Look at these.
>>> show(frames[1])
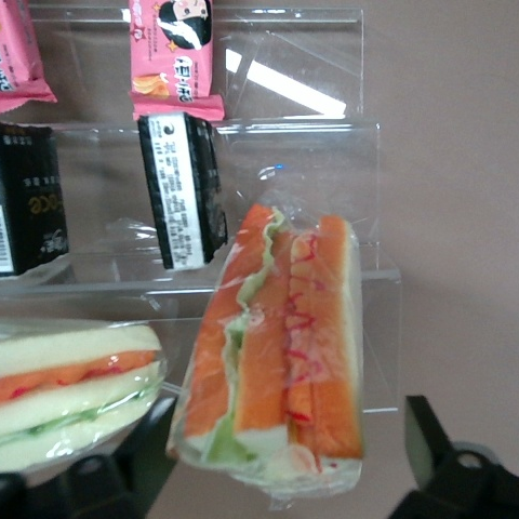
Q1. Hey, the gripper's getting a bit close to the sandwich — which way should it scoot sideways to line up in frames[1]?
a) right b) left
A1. b

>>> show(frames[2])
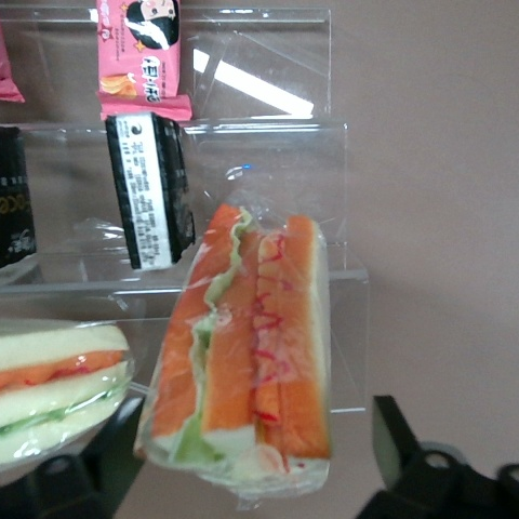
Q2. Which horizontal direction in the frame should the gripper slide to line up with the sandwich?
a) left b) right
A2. a

